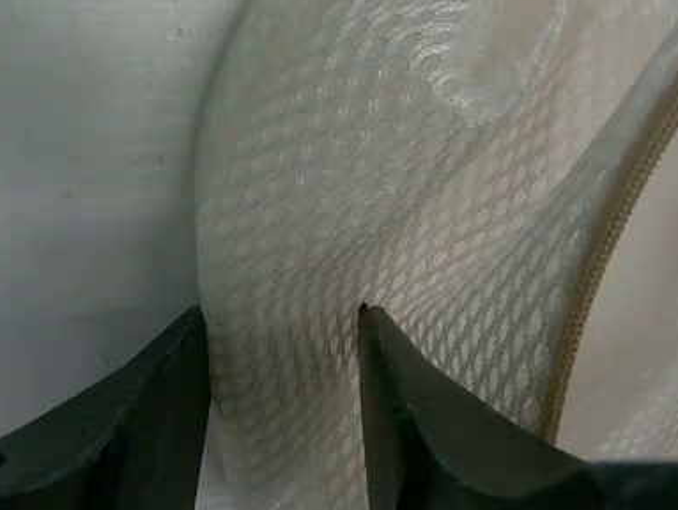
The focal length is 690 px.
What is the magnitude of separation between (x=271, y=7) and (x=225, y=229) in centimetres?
4.7

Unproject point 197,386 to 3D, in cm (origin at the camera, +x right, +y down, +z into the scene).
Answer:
(-2.5, 2.3, 12.4)

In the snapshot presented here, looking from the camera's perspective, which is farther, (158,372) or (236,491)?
(236,491)

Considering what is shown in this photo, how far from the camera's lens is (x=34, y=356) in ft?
0.458

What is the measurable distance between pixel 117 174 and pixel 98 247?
15 millimetres

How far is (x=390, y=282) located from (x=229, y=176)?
0.044 meters

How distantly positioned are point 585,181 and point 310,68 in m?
0.069

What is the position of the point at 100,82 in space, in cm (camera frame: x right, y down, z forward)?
(-4.5, -3.3, 12.8)

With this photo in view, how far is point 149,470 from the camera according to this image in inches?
3.54

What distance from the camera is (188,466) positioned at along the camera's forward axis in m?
0.118

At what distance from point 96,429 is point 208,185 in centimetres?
6.9

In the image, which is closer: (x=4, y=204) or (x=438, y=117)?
(x=4, y=204)

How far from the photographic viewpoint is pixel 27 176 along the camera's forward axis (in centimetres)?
12.9

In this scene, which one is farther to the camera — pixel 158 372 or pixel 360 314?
pixel 360 314

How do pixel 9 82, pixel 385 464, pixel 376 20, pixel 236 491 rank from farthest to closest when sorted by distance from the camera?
1. pixel 236 491
2. pixel 376 20
3. pixel 9 82
4. pixel 385 464

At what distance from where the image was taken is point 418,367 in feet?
0.356

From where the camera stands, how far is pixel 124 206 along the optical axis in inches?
5.41

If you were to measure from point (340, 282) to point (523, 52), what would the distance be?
0.067m

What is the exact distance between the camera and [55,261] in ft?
0.445

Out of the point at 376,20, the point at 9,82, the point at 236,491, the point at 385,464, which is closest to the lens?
the point at 385,464

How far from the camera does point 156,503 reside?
0.094 metres

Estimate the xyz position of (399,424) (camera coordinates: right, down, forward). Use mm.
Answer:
(8, 21, 88)

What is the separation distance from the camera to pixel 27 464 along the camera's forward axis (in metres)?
0.072
